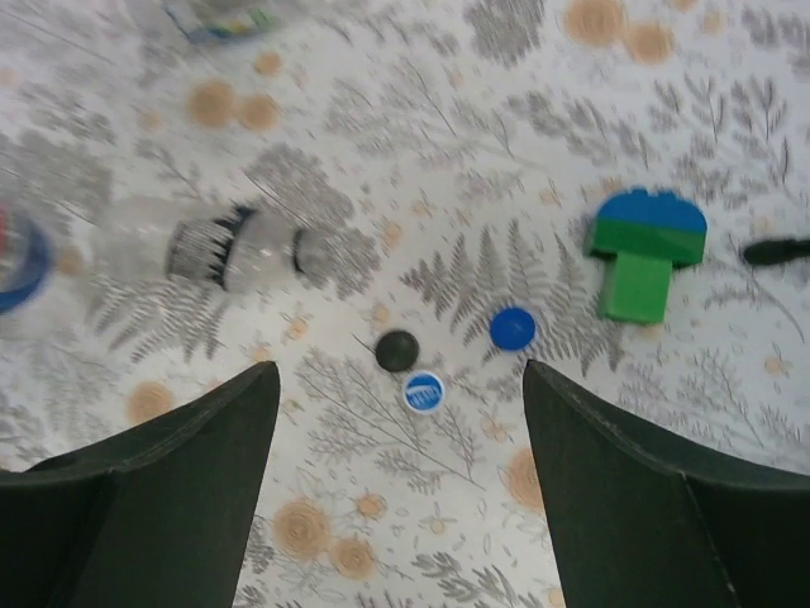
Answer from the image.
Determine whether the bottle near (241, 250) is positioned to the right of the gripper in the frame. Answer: no
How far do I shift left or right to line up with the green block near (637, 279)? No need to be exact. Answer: 0.14 m right
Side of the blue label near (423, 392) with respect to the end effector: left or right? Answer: right
